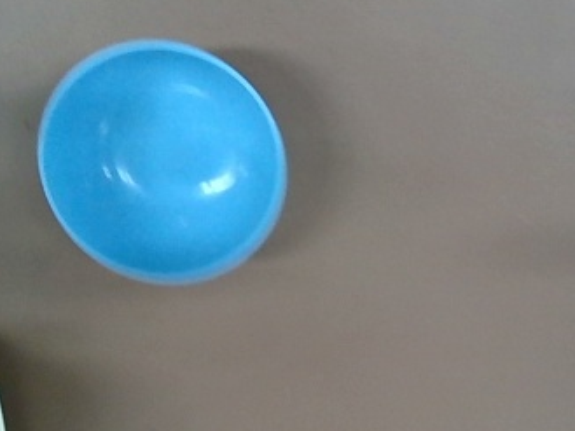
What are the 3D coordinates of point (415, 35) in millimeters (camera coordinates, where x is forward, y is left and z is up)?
(401, -77, 108)

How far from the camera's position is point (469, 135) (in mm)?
416

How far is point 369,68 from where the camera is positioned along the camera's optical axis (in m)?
0.41

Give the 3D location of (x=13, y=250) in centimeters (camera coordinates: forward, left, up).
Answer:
(45.4, 17.9, -2.3)

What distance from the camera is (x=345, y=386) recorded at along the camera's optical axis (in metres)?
0.47

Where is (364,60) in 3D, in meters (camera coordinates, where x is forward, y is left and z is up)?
(0.407, -0.047, 0.094)

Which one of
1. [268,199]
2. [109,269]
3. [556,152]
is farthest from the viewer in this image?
[109,269]

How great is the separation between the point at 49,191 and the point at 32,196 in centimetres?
7.1

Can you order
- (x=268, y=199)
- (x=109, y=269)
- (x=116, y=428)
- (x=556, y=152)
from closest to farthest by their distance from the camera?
(x=268, y=199)
(x=556, y=152)
(x=109, y=269)
(x=116, y=428)

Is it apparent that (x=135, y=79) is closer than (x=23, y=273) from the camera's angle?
Yes

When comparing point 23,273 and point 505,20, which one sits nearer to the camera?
point 505,20

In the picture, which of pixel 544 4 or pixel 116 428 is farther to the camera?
pixel 116 428

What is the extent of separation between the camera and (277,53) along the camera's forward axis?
1.341ft

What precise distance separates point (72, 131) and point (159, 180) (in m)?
0.06

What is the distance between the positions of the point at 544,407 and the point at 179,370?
0.26 meters

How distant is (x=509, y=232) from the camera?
0.43m

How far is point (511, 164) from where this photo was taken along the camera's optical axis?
0.42 m

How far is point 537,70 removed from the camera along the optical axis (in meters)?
0.40

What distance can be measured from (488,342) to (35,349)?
0.31 metres

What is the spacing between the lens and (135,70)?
38.2cm

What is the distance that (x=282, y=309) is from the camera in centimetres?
45.7

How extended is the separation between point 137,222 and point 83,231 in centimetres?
3.5

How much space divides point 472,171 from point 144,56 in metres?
0.21
